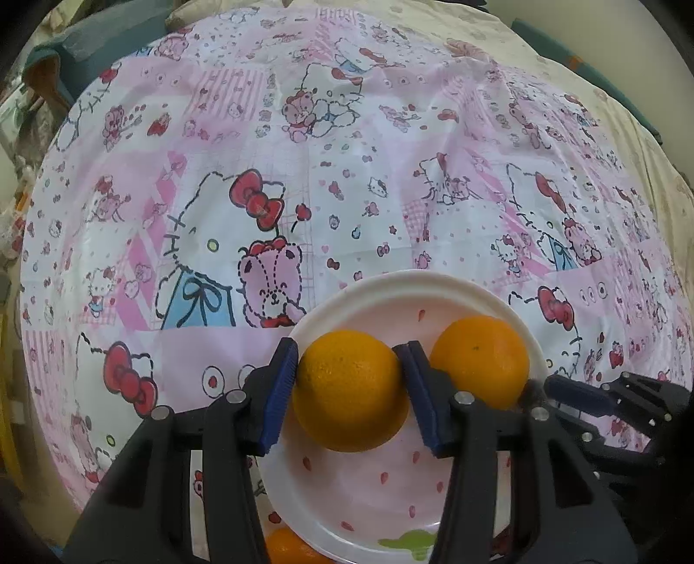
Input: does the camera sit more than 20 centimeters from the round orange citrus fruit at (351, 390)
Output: No.
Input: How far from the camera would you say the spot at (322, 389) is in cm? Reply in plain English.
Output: I'd say 10.1 centimeters.
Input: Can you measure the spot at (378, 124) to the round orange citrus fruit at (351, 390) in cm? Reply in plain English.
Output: About 24.1 centimeters apart.
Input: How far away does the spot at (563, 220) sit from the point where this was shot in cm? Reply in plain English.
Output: Maybe 22.5 centimeters.
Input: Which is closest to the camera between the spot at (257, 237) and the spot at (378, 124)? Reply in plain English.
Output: The nearer one is the spot at (257, 237).
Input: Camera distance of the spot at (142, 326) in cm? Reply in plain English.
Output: I'd estimate 13.0 centimeters.
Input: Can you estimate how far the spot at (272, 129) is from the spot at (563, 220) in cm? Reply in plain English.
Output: Straight line: 33.0 centimeters.
